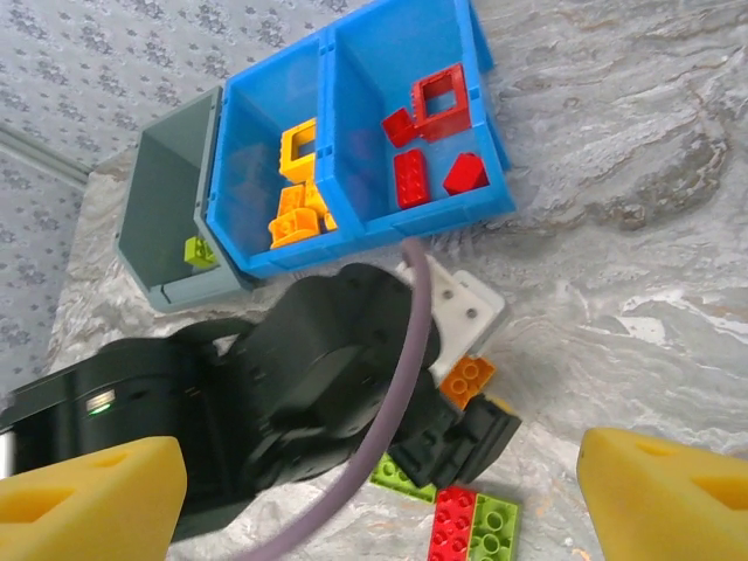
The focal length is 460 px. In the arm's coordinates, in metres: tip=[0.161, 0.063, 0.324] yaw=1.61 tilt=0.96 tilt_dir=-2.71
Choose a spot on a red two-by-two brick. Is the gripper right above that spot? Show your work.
Red two-by-two brick: pixel (456, 503)
Going straight down, the gripper lands at: (580, 468)
Offset right in the picture ≈ -0.094 m
Offset up in the picture ≈ -0.022 m
Picture right, in the arm's axes = (cos(yaw), sin(yaw)) = (cos(1.61), sin(1.61)) = (-0.039, 0.999)
Picture up, in the arm's axes = (-sin(yaw), cos(yaw)) = (-0.999, -0.039)
Move = offset right × picture right + offset up × picture up = -0.094 × (-0.039, 0.999) + (-0.022) × (-0.999, -0.039) = (0.026, -0.093) m
Goal = tip + move = (0.161, 0.063) + (0.026, -0.093) = (0.187, -0.030) m
Length of the move = √(0.026² + (-0.093)²) = 0.097 m
Lined up (within 0.02 m)? 0.097 ≥ 0.02, so no
